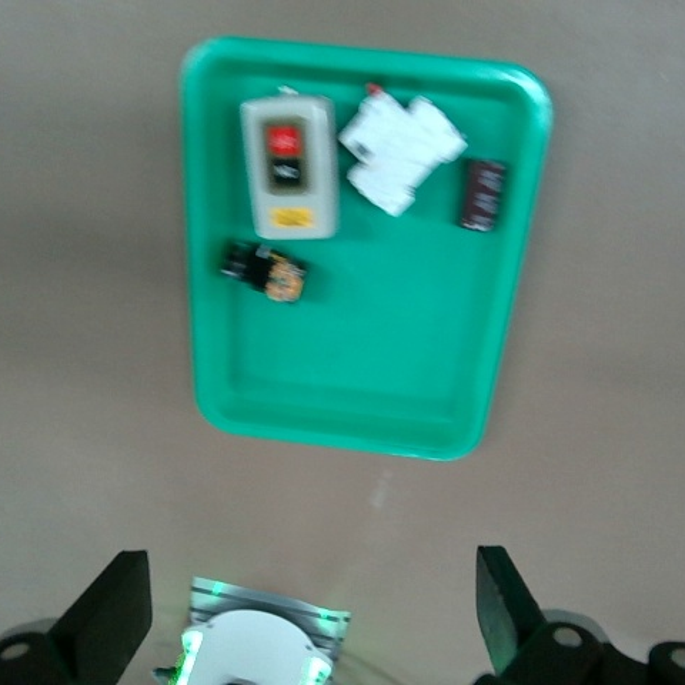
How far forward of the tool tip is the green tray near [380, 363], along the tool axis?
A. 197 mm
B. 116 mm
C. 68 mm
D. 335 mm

D

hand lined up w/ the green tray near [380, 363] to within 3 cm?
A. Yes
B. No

B

